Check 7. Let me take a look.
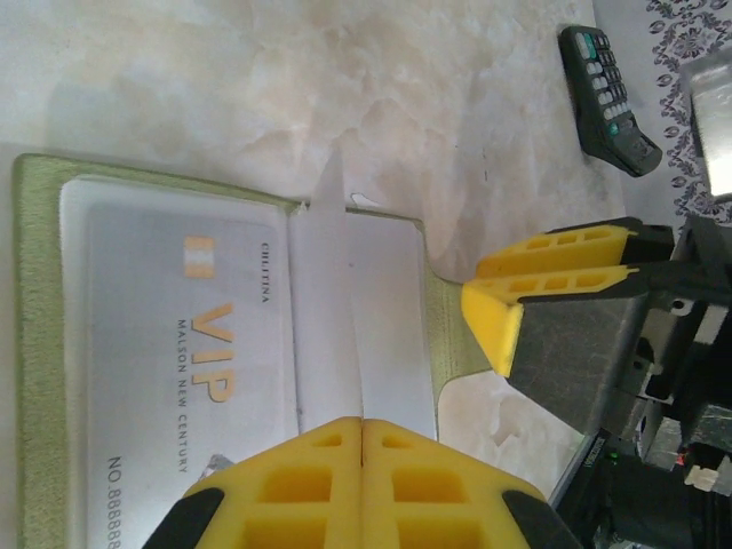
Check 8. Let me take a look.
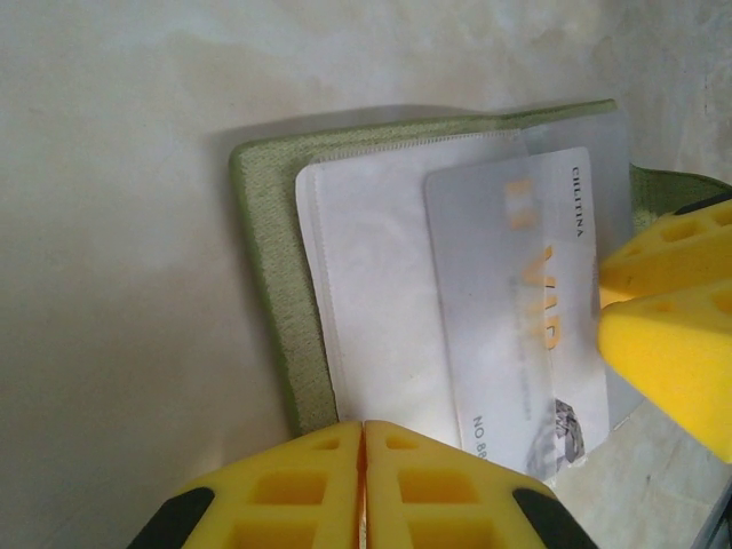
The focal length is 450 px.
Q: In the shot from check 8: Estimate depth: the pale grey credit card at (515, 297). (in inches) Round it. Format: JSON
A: {"answer_in": 5}
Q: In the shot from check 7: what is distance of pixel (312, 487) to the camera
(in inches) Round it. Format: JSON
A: {"answer_in": 3}
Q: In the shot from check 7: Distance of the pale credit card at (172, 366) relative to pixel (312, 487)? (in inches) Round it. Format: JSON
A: {"answer_in": 3}
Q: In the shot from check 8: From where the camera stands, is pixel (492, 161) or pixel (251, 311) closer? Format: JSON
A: {"answer": "pixel (251, 311)"}
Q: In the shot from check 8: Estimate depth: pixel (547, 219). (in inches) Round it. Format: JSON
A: {"answer_in": 5}
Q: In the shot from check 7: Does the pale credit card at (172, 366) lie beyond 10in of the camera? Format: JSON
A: {"answer": false}
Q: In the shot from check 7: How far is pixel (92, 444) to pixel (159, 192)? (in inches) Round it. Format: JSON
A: {"answer_in": 3}
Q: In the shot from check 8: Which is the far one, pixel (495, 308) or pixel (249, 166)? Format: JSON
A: {"answer": "pixel (495, 308)"}
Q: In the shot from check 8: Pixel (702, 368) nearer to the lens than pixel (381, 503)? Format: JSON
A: {"answer": false}
